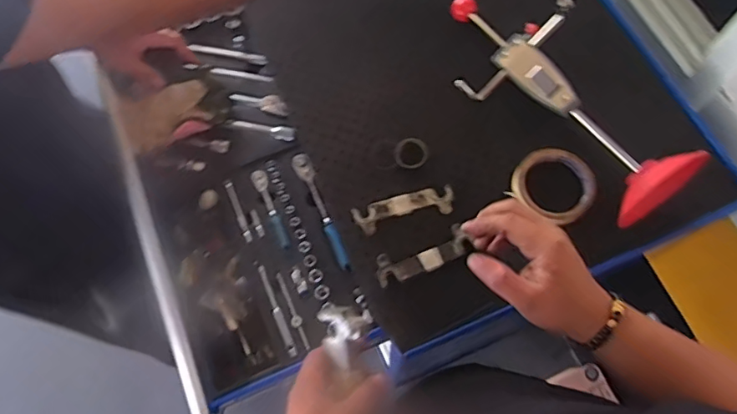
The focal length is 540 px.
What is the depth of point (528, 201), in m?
0.631
